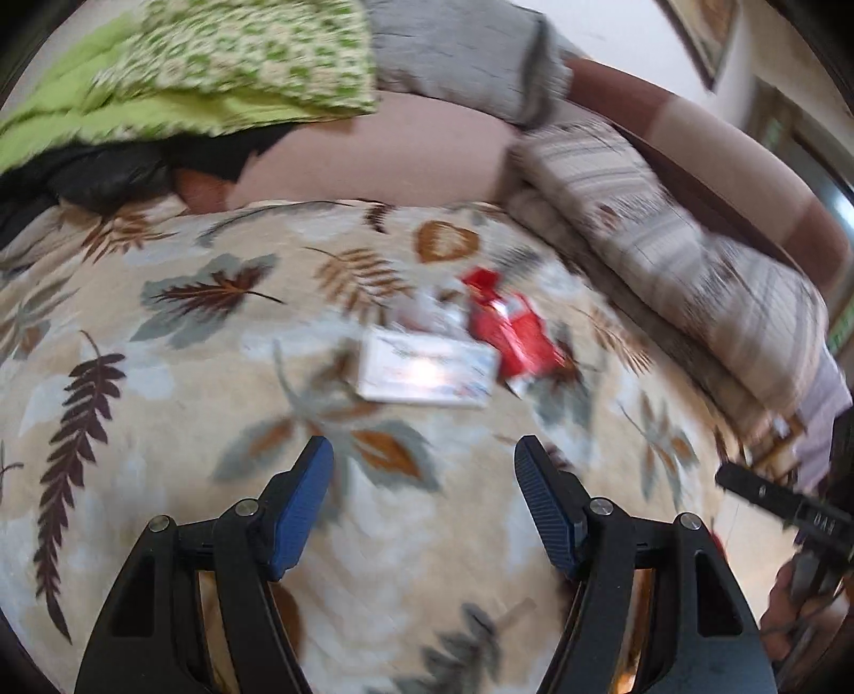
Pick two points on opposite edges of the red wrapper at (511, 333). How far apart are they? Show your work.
True size ≈ 12.5 cm
Edges: (470, 272), (538, 374)
Apparent size = √((538 − 470)² + (374 − 272)²) = 123 px
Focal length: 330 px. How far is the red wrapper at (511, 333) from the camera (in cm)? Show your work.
Distance = focal length × true size / apparent size = 330 × 12.5 / 123 = 33.5 cm
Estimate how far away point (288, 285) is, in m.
0.307
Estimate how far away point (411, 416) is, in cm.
25.5
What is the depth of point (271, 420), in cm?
21.0
